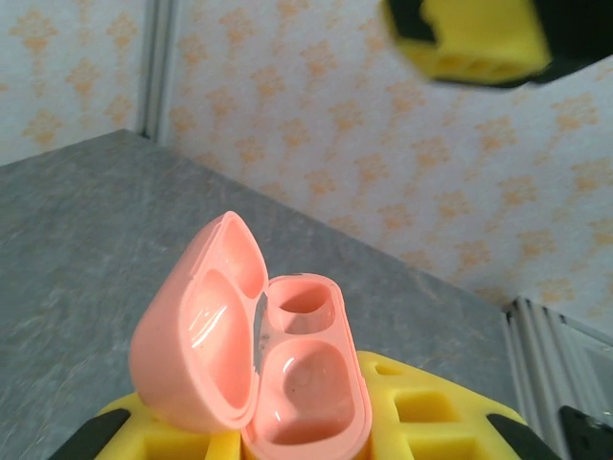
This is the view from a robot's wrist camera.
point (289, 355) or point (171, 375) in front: Point (171, 375).
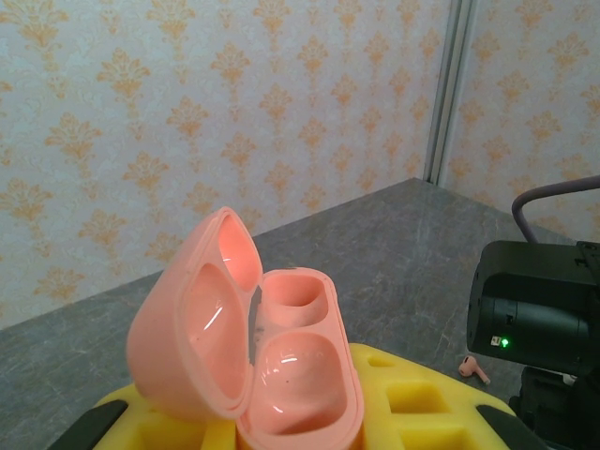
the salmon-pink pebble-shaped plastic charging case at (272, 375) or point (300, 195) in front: The salmon-pink pebble-shaped plastic charging case at (272, 375).
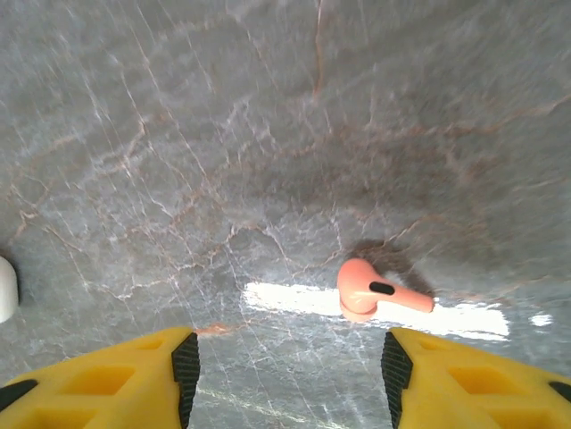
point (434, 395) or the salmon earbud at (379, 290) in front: Point (434, 395).
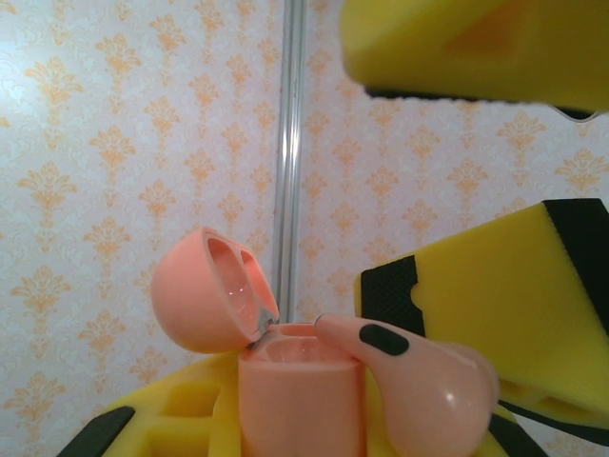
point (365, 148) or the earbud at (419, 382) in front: The earbud at (419, 382).
